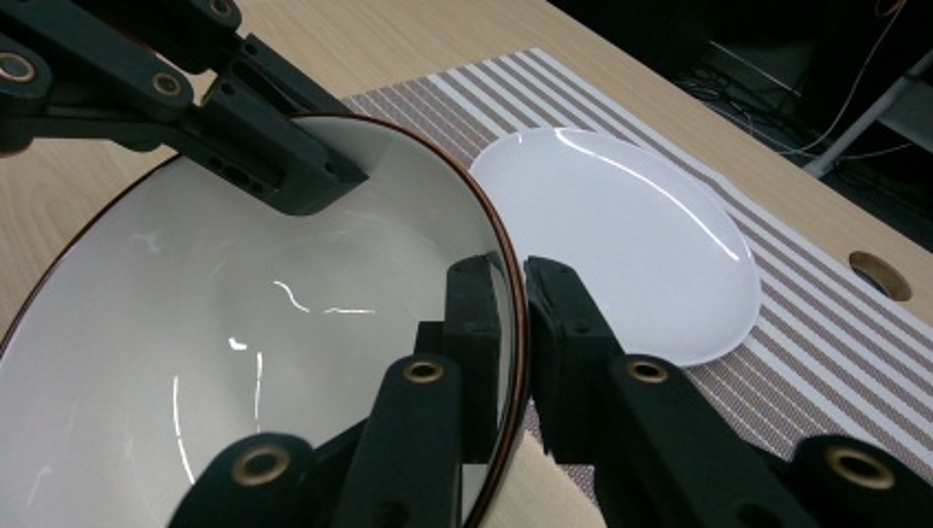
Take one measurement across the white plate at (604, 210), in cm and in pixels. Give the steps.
Actual span: about 20.0 cm
Opposite edges: (511, 135), (745, 335)
Apparent span = sqrt((745 - 511)^2 + (335 - 135)^2) = 308 px
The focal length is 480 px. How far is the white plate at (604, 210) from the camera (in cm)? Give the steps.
Distance from the camera = focal length * actual span / apparent span = 480 * 20.0 / 308 = 31.2 cm
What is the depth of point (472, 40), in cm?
46.5
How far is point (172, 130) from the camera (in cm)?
9.6
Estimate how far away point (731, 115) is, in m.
1.92
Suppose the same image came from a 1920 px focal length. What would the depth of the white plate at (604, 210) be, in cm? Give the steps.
Distance from the camera = focal length * actual span / apparent span = 1920 * 20.0 / 308 = 124.7 cm
